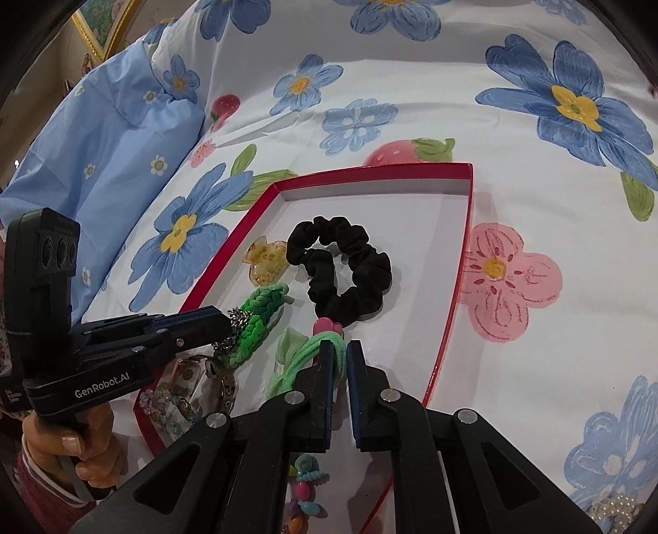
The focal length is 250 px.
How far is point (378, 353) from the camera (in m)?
0.137
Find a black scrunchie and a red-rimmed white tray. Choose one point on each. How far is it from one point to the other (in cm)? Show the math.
Black scrunchie: at (371, 268), depth ≈ 15.1 cm
Red-rimmed white tray: at (412, 210), depth ≈ 18.8 cm
Offset across the image ≈ 6.2 cm
Depth offset = 18.8 - 15.1 = 3.7 cm
Distance = sqrt(offset across the image^2 + depth offset^2) = sqrt(6.2^2 + 3.7^2) = 7.2 cm
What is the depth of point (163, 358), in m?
0.109
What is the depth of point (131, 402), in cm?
17.1
